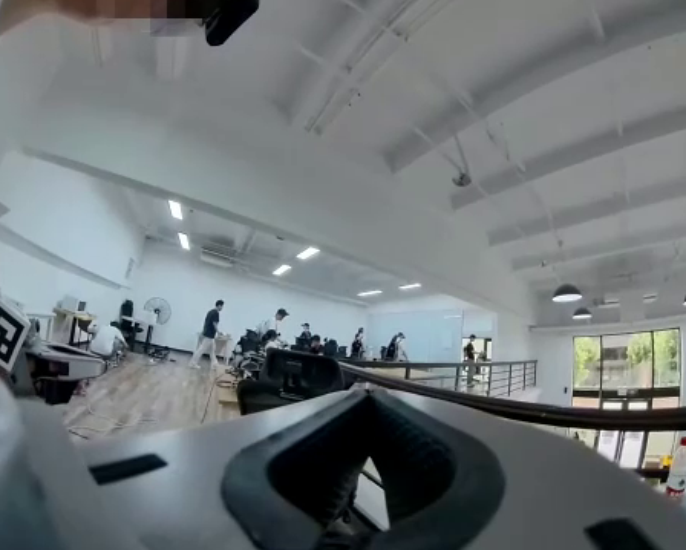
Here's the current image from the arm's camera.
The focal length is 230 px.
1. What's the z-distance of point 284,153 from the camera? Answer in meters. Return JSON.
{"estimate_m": 2.212}
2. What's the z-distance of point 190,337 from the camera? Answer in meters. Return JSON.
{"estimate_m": 5.227}
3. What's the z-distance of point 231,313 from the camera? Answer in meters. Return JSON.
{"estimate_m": 5.662}
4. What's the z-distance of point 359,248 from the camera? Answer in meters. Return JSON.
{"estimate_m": 2.573}
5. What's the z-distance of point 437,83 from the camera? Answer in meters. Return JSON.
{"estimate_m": 1.696}
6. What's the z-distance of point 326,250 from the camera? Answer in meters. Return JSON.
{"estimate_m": 2.532}
